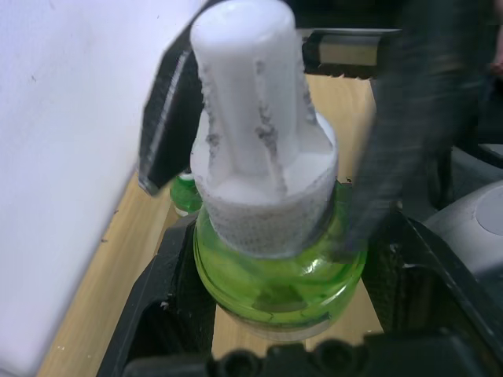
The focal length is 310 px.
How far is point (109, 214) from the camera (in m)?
0.342
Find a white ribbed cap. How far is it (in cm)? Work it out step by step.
Pixel: (234, 161)
Edge pixels: (199, 129), (331, 129)
Apparent span = 331 − 199 = 132 px
Actual span ≈ 2.6 cm
Distance from the camera = focal length × actual span ÷ apparent span = 310 × 2.6 ÷ 132 = 6.1 cm
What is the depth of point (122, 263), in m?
0.278
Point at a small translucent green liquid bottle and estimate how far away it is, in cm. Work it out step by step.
Pixel: (288, 298)
Edge pixels: (203, 281), (365, 253)
Apparent span = √((365 − 203)² + (281 − 253)²) = 164 px
Actual span ≈ 3.7 cm
Distance from the camera = focal length × actual span ÷ apparent span = 310 × 3.7 ÷ 164 = 7.0 cm
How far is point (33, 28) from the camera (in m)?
0.214
